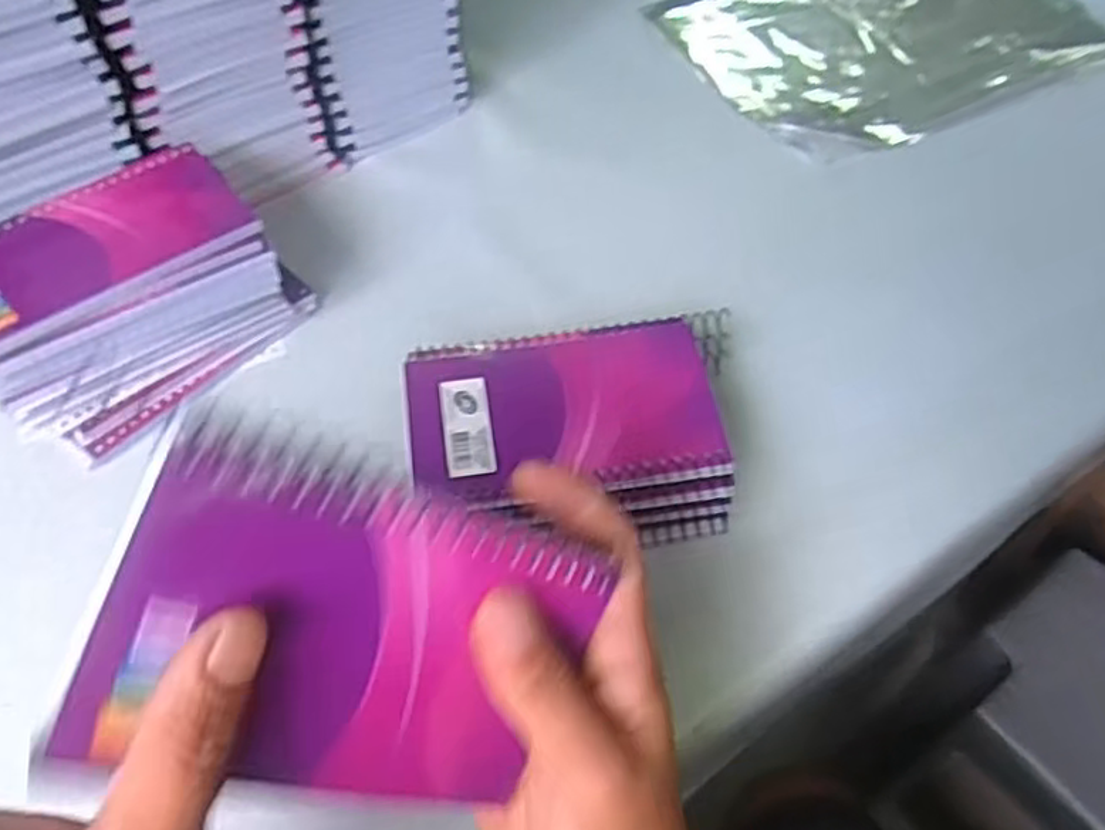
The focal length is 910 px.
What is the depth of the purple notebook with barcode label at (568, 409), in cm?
39.2
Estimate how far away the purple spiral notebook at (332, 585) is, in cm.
22.8
